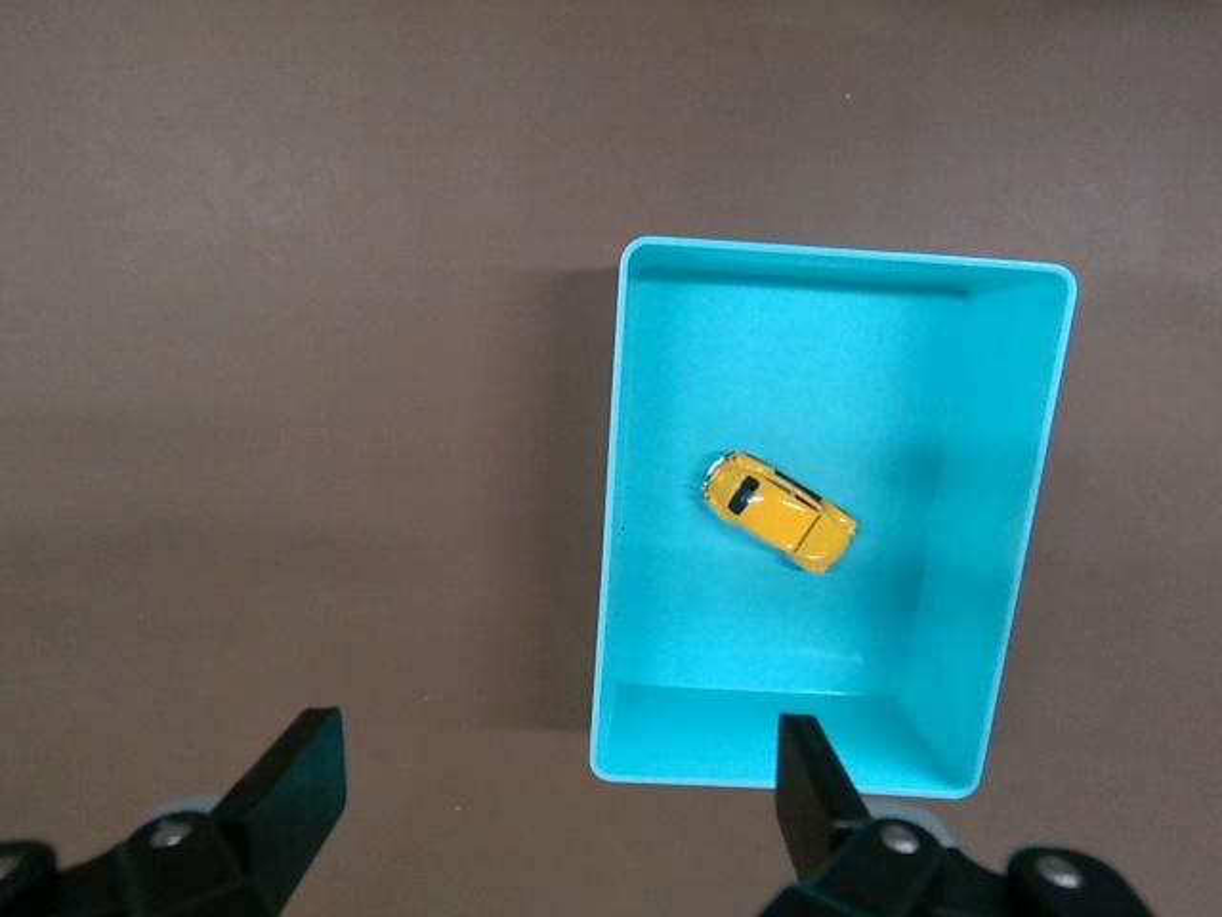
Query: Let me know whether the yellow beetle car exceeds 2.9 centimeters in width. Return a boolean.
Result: True
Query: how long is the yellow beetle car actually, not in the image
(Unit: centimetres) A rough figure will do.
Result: 10
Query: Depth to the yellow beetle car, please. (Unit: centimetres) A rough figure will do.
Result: 48
